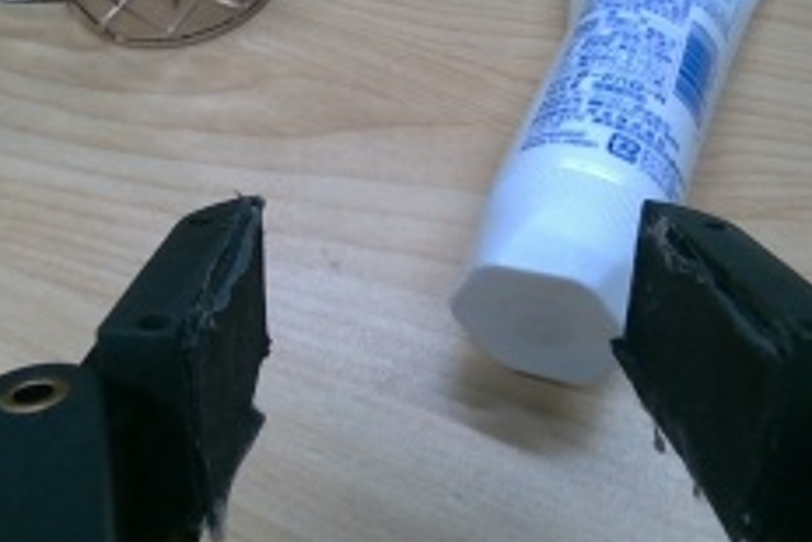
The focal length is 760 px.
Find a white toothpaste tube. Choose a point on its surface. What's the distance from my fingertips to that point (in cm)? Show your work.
Where the fingertips would meet: at (447, 274), depth ≈ 11.2 cm
White toothpaste tube: at (617, 110), depth ≈ 15.4 cm
Forward = object depth - fingertip depth = 15.4 - 11.2 = 4.2 cm
Right of the fingertips ≈ 3.8 cm
Down from the fingertips ≈ -3.1 cm
Total distance = sqrt(forward^2 + right^2 + down^2) = sqrt(4.2^2 + 3.8^2 + (-3.1)^2) = 6.5 cm
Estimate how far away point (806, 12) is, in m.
0.225
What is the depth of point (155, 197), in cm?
19.8
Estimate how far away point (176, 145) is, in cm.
20.7
